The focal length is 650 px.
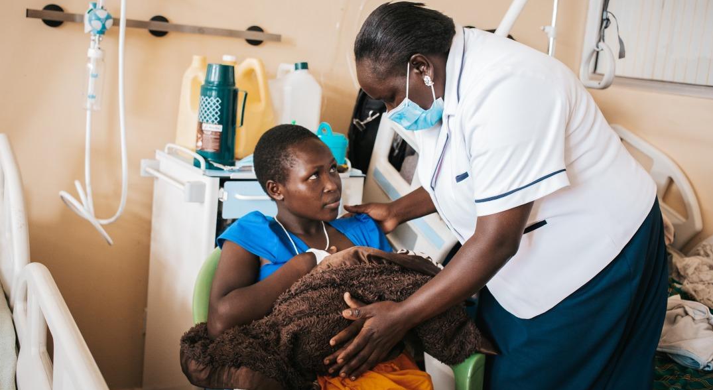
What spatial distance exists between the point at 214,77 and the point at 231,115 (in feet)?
0.42

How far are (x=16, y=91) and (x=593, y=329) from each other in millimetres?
1959

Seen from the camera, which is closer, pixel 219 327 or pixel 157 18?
pixel 219 327

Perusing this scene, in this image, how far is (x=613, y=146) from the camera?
1.37 m

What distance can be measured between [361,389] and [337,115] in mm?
1622

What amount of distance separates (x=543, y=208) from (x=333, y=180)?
55cm

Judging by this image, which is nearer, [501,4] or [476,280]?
[476,280]

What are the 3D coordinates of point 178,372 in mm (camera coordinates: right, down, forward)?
(-597, 594, 2178)

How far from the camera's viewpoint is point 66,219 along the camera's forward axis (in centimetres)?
237

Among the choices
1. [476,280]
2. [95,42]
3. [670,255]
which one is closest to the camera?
[476,280]

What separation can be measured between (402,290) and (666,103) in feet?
6.37

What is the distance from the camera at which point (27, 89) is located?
2.22 metres

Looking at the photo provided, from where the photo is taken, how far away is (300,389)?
126 centimetres

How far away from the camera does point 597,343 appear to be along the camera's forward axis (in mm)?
1378

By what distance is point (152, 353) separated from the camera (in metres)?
2.43

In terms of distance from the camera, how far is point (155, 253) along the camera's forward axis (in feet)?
7.86

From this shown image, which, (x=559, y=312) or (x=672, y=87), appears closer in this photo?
(x=559, y=312)

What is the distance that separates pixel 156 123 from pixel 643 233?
5.71 feet

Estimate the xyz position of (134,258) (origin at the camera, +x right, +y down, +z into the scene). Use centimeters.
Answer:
(-86, 24, 250)

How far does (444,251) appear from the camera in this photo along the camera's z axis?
2.06m

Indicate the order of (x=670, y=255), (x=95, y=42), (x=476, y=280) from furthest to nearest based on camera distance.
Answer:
(x=670, y=255), (x=95, y=42), (x=476, y=280)

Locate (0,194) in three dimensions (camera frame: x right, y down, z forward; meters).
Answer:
(-1.07, 0.00, 1.95)

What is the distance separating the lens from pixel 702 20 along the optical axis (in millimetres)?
2685
